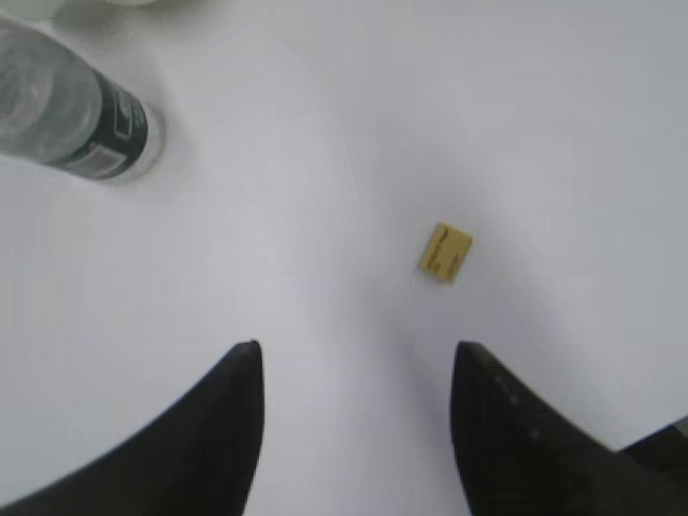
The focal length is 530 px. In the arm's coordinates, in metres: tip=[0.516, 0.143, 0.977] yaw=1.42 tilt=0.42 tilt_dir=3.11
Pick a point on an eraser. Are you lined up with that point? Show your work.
Eraser: at (445, 252)
Where the gripper would land: (367, 310)
Gap right in the picture ≈ 0.045 m
Gap up in the picture ≈ 0.035 m
Picture right, in the arm's axes = (cos(yaw), sin(yaw)) = (cos(1.42), sin(1.42)) = (0.150, 0.989)
Picture up, in the arm's axes = (-sin(yaw), cos(yaw)) = (-0.989, 0.150)
Move = gap right × picture right + gap up × picture up = 0.045 × (0.150, 0.989) + 0.035 × (-0.989, 0.150) = (-0.028, 0.050) m
Target = tip + move = (0.516, 0.143) + (-0.028, 0.050) = (0.488, 0.193) m
Distance to move = √((-0.028)² + 0.050²) = 0.057 m
Lined up (within 0.02 m)? 0.057 ≥ 0.02, so no
